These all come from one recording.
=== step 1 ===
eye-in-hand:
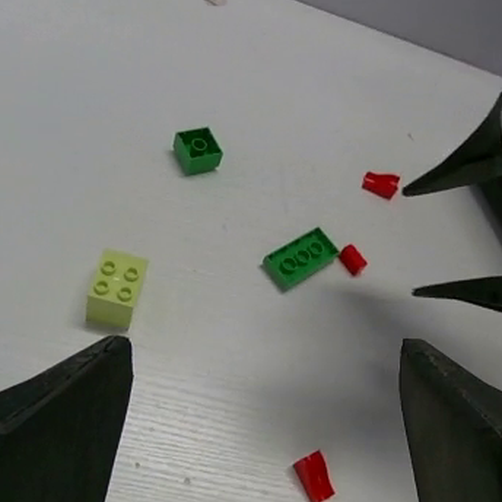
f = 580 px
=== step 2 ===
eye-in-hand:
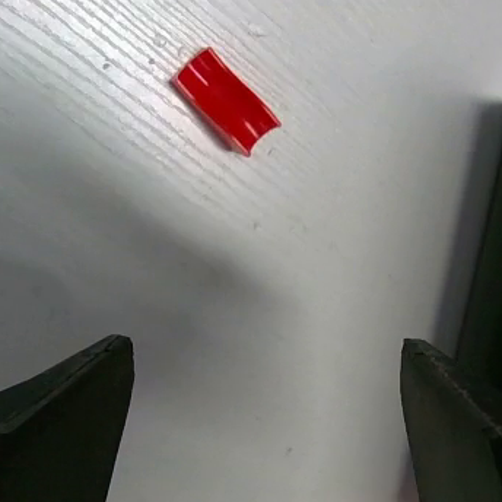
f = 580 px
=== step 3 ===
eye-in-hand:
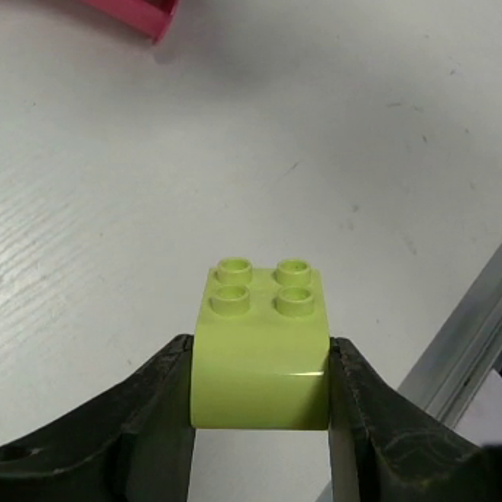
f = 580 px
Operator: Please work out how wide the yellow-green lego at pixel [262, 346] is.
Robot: roughly 0.032 meters
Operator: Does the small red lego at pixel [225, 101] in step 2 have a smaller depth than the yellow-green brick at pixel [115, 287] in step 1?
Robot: yes
